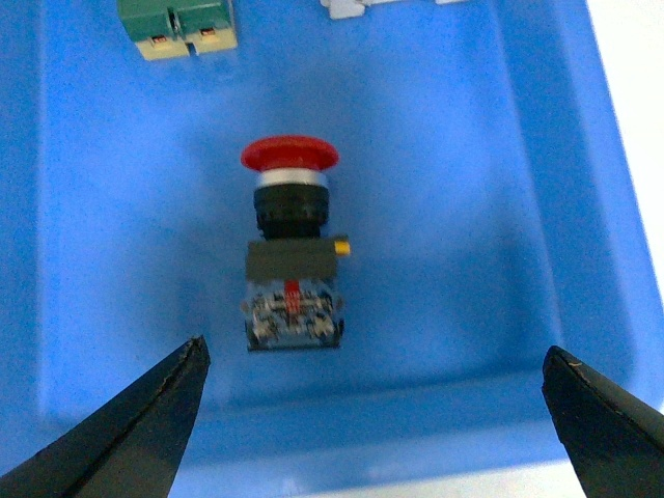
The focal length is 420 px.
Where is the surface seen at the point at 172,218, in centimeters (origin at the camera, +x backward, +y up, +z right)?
(-18.2, 1.6, -7.0)

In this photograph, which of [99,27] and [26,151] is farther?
[99,27]

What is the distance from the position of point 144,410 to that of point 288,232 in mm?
85

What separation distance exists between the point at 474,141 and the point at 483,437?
0.412ft

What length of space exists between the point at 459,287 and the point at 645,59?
0.15 meters

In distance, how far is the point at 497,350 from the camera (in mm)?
171

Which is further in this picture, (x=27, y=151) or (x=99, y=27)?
(x=99, y=27)

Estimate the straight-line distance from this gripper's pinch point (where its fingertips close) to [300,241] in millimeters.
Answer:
55

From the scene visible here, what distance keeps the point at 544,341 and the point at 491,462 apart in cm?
6.1

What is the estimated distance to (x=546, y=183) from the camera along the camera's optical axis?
0.584 ft

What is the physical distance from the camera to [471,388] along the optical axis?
0.513ft

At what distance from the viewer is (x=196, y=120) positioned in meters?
0.19

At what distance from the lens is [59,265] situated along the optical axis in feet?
0.58

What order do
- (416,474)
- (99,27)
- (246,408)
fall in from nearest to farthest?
1. (416,474)
2. (246,408)
3. (99,27)

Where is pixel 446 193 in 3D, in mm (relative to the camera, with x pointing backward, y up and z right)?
(-185, 28, 51)

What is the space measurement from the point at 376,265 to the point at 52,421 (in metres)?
0.14

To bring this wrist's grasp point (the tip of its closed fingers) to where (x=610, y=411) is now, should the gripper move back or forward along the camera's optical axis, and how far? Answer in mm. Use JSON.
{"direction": "back", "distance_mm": 24}

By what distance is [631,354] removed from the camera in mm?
144

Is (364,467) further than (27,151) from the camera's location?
No

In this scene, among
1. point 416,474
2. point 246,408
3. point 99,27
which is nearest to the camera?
point 416,474

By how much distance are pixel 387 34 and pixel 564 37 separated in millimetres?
77

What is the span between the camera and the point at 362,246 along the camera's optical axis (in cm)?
17.9

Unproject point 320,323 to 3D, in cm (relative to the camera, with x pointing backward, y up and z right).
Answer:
(-14.0, -2.3, -0.4)

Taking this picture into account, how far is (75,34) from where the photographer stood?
0.20 m

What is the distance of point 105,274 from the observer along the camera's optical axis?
177 mm

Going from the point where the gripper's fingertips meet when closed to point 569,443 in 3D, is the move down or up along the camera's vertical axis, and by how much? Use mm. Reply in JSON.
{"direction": "down", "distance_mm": 20}

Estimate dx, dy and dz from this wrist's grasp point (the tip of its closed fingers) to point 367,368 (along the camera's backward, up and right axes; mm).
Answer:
(-67, -25, 6)
